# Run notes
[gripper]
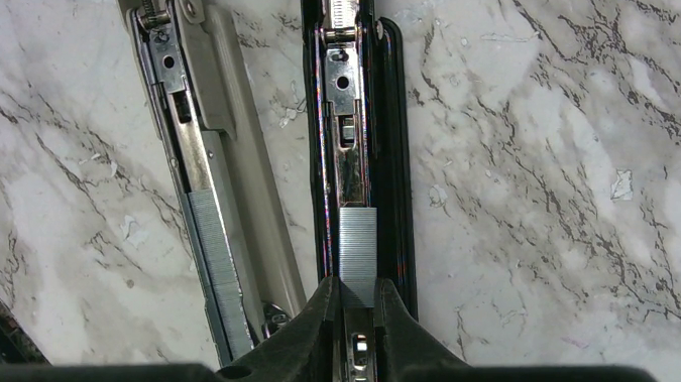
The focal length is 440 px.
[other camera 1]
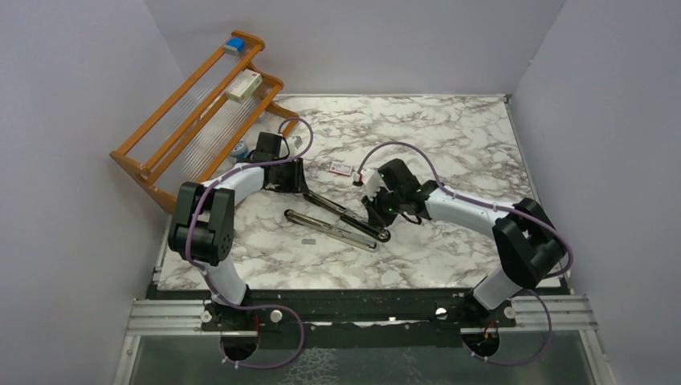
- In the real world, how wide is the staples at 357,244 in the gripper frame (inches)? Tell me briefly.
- It's about 0.5 inches across.
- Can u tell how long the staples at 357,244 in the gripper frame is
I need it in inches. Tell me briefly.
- That's around 1.2 inches.
